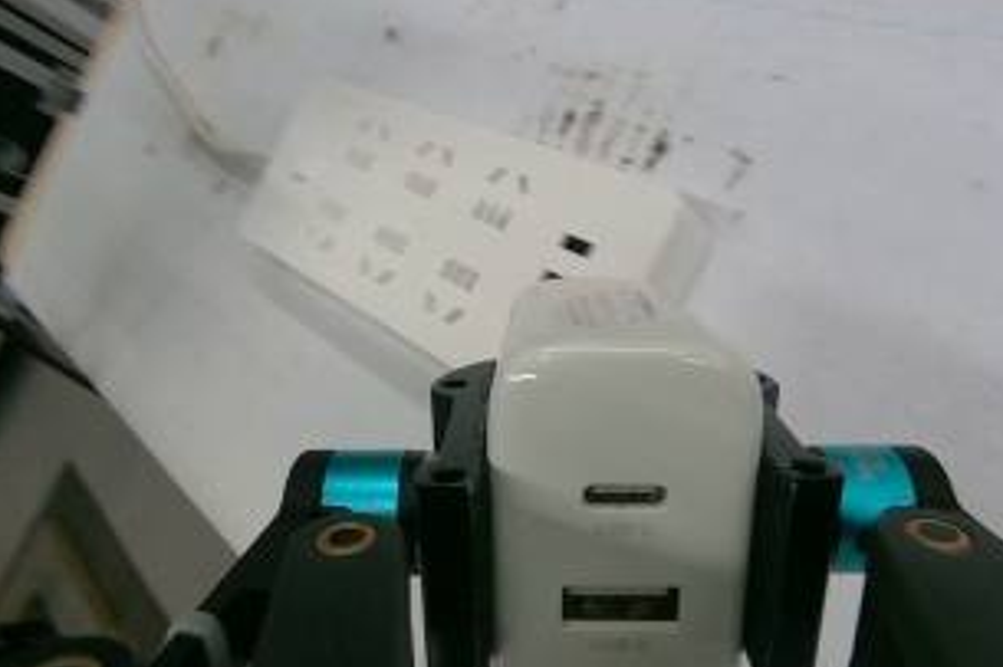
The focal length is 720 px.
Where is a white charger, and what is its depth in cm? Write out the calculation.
Position in the image: (626, 409)
Endpoints: (494, 512), (751, 512)
Span in pixels = 751 - 494 = 257 px
True span ≈ 3.0 cm
Depth = focal length * true span / span in pixels = 720 * 3.0 / 257 = 8.4 cm
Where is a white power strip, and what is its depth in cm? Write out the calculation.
Position in the image: (412, 205)
Endpoints: (435, 357), (505, 135)
Span in pixels = sqrt((505 - 435)^2 + (357 - 135)^2) = 233 px
True span ≈ 8.8 cm
Depth = focal length * true span / span in pixels = 720 * 8.8 / 233 = 27.2 cm
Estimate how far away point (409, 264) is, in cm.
27.8
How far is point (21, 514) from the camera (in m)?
2.108
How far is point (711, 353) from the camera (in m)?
0.078
